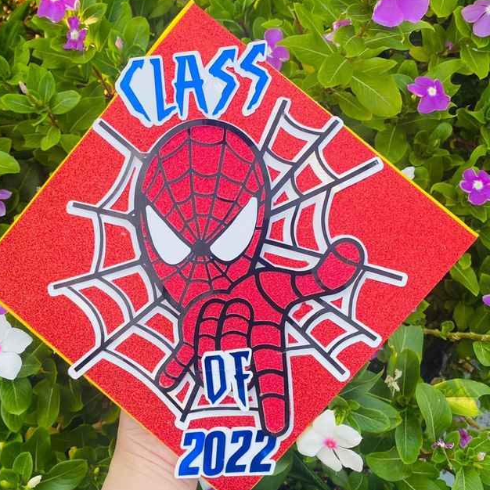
The spider-man graduation cap near x=221, y=254 is roughly 26.6 cm across.
The camera is separated from the spider-man graduation cap near x=221, y=254 by 57.8 cm.
